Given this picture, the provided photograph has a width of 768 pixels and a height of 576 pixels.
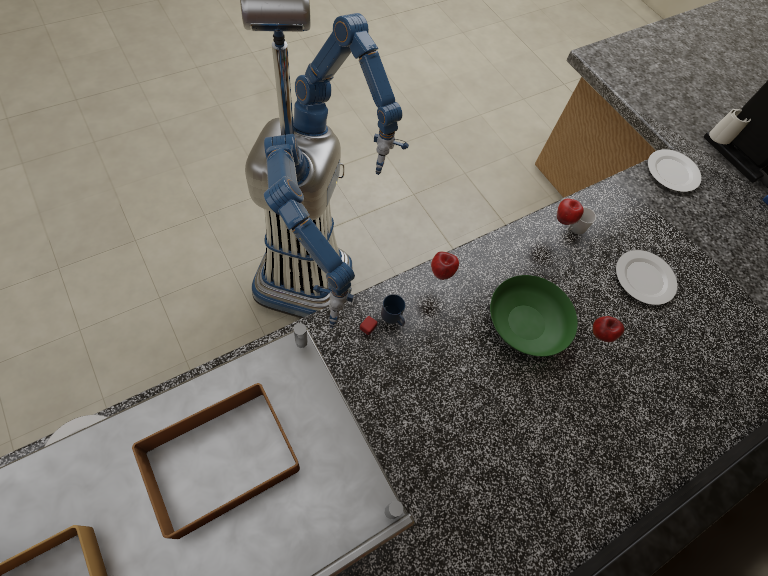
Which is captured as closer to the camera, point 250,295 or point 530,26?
point 250,295

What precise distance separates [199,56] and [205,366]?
10.145 feet

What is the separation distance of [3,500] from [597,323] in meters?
1.850

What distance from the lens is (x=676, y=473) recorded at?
1.863 metres

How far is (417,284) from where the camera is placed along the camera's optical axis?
212.4 cm

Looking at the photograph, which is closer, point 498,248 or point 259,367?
point 259,367

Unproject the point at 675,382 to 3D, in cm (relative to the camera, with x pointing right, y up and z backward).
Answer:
(118.6, -38.4, -203.6)

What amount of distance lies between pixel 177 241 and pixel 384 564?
235.0 cm

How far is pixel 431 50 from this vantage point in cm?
429.2

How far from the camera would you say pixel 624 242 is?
234.5 centimetres

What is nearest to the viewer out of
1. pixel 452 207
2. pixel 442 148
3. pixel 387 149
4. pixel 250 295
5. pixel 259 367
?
pixel 259 367

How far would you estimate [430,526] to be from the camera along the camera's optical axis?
169.2 centimetres

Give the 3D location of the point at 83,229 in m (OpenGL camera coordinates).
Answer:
(-1.885, 0.367, -3.140)

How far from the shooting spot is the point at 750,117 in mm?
2530

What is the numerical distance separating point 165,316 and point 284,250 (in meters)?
0.946

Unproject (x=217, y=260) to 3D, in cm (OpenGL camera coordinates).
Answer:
(-104.3, 17.2, -313.6)

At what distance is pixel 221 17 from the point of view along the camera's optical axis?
13.809 feet

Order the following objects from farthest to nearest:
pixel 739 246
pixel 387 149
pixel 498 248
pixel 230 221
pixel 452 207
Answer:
pixel 452 207 > pixel 230 221 > pixel 739 246 > pixel 498 248 > pixel 387 149

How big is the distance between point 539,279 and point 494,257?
0.750 ft

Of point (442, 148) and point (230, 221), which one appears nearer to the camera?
point (230, 221)

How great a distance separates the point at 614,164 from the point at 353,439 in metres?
2.746

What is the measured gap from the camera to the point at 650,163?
2.582 m

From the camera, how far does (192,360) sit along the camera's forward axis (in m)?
2.825
